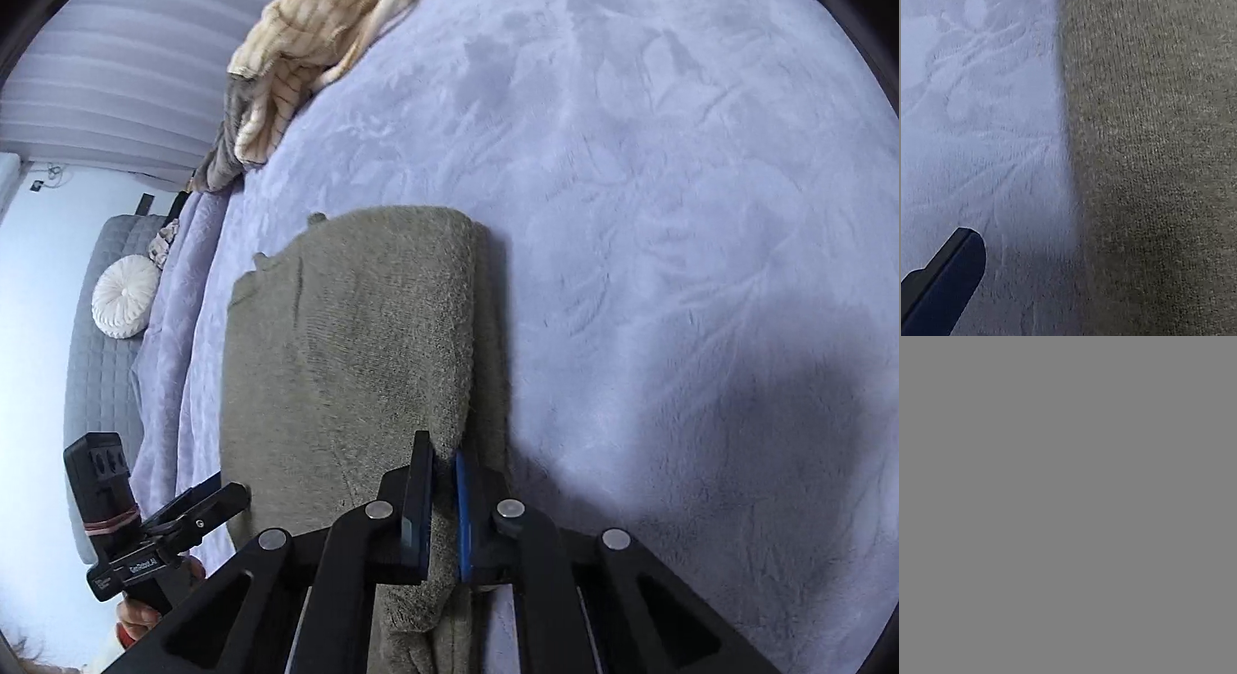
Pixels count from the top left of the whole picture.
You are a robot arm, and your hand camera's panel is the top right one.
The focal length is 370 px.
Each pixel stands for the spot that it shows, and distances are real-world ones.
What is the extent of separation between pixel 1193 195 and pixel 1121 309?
1.76 inches

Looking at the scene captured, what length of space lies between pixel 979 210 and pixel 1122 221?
5.6cm

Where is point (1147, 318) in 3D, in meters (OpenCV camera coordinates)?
(0.023, 0.050, 0.111)

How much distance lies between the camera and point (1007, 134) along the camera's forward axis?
14.4 centimetres

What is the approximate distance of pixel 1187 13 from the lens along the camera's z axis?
0.12 metres

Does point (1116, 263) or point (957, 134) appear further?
point (957, 134)

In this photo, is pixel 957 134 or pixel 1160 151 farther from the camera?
pixel 957 134

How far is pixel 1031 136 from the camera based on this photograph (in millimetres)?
145

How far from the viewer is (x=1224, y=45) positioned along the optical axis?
125 millimetres

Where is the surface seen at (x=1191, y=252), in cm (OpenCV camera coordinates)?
(3.8, 2.8, 11.2)

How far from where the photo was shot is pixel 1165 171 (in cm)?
11.4

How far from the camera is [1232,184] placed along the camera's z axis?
0.12 meters

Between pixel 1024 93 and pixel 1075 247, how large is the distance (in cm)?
6.4

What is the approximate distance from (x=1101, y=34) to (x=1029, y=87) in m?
0.04

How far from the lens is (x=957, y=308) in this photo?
9.9 cm

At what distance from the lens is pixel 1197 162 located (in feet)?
0.38
